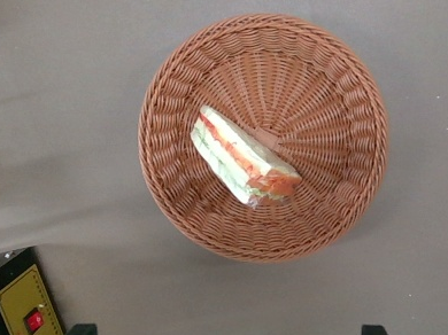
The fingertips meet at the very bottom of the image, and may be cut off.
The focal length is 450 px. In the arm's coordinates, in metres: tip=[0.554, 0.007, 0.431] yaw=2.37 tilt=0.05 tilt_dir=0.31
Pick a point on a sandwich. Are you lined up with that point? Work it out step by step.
Sandwich: pixel (244, 158)
Going straight down, the gripper lands at: (259, 179)
Offset right in the picture ≈ -0.016 m
Offset up in the picture ≈ 0.019 m
Picture right, in the arm's axes = (cos(yaw), sin(yaw)) = (cos(2.37), sin(2.37)) = (-0.717, 0.697)
Picture up, in the arm's axes = (-sin(yaw), cos(yaw)) = (-0.697, -0.717)
Move = offset right · picture right + offset up · picture up = -0.016 · (-0.717, 0.697) + 0.019 · (-0.697, -0.717) = (-0.002, -0.025) m
New position = tip + move = (0.554, 0.007) + (-0.002, -0.025) = (0.552, -0.018) m
Distance to move = √((-0.002)² + (-0.025)²) = 0.025 m
Lined up (within 0.02 m)? 0.025 ≥ 0.02, so no
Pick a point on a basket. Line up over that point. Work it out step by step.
Basket: pixel (356, 91)
Going straight down, the gripper lands at: (259, 179)
Offset right in the picture ≈ 0.113 m
Offset up in the picture ≈ 0.088 m
Picture right, in the arm's axes = (cos(yaw), sin(yaw)) = (cos(2.37), sin(2.37)) = (-0.717, 0.697)
Picture up, in the arm's axes = (-sin(yaw), cos(yaw)) = (-0.697, -0.717)
Move = offset right · picture right + offset up · picture up = 0.113 · (-0.717, 0.697) + 0.088 · (-0.697, -0.717) = (-0.142, 0.016) m
New position = tip + move = (0.554, 0.007) + (-0.142, 0.016) = (0.412, 0.023) m
Distance to move = √((-0.142)² + 0.016²) = 0.143 m
Lined up already (within 0.02 m)? 0.143 ≥ 0.02, so no
